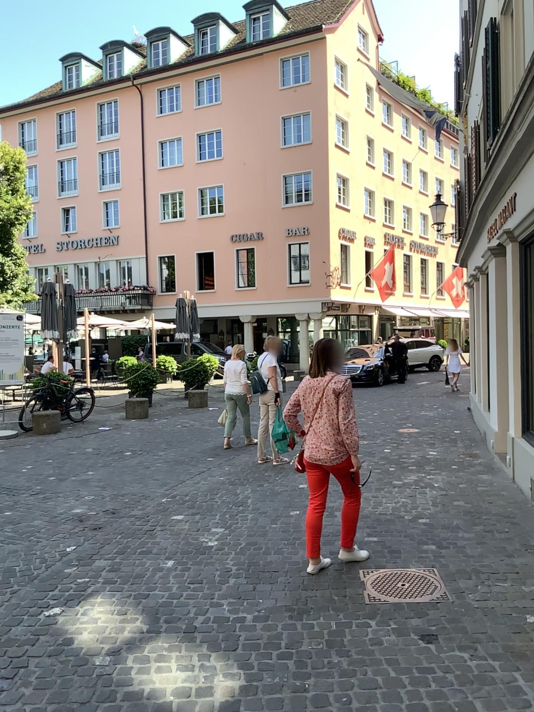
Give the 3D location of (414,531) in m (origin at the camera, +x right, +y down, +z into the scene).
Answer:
(1.16, 1.40, 4.71)

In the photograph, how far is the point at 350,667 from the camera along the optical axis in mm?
2811

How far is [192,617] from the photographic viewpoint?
343cm

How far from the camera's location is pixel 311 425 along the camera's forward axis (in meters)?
4.07

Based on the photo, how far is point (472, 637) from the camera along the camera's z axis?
121 inches

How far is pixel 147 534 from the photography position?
16.2 ft

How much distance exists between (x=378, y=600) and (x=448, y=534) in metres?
1.32

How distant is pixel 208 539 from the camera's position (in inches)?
187

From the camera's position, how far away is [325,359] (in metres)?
4.15

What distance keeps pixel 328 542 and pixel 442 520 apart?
3.51 feet

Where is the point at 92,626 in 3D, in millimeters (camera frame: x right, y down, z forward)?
(-1000, 1542, 3371)

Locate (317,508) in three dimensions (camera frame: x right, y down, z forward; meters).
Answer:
(0.34, 1.08, 4.15)

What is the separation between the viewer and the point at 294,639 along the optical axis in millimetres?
3105

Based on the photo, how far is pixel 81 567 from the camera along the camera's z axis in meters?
4.25
